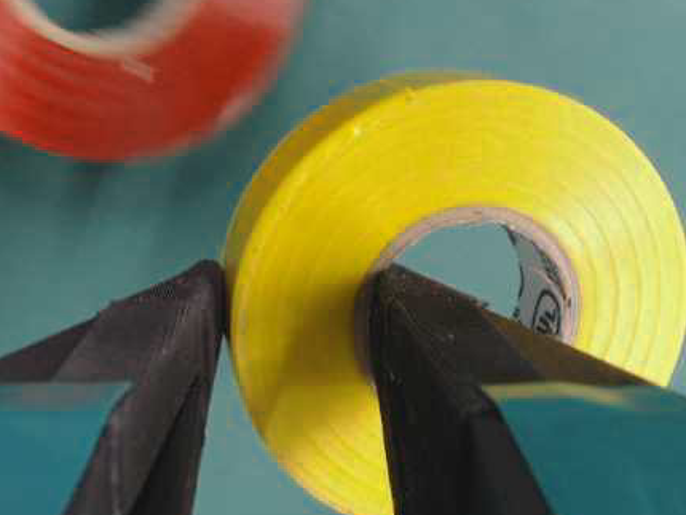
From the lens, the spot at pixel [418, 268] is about 23.5 cm away.
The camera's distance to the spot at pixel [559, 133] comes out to 14.2 cm.
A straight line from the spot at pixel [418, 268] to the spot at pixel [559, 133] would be 9.6 cm long.
